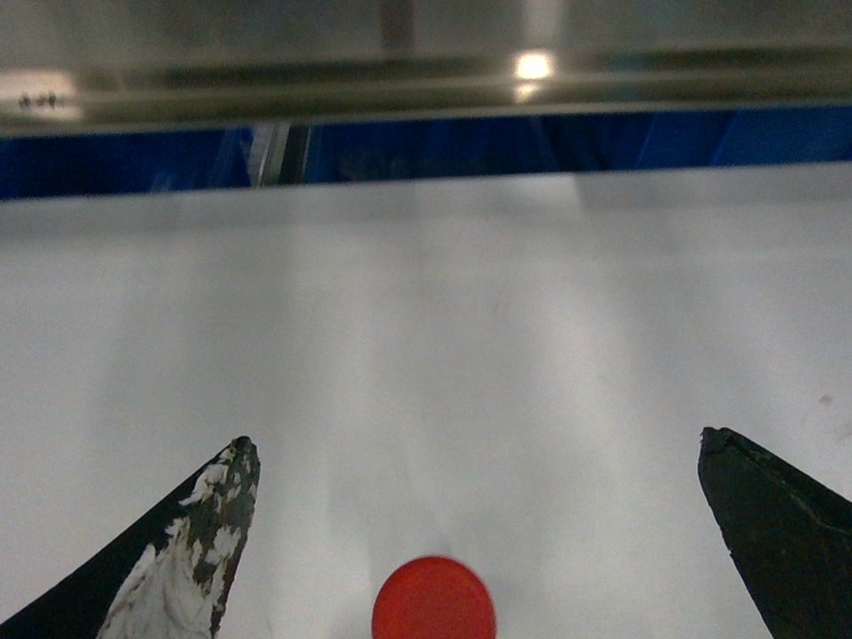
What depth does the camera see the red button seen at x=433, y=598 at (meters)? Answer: 0.160
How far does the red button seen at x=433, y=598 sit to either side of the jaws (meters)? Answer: left 0.010
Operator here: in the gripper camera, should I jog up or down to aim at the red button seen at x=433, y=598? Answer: down
